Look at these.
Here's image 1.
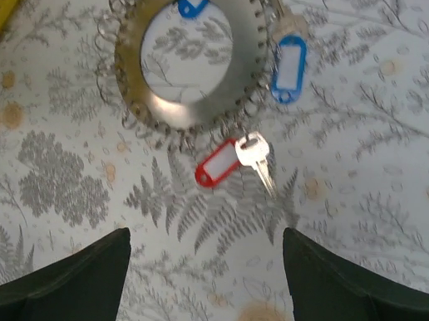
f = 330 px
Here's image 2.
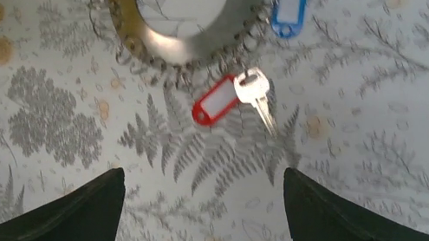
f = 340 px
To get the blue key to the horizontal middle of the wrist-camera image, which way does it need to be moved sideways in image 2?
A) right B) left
B)
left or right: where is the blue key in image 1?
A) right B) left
A)
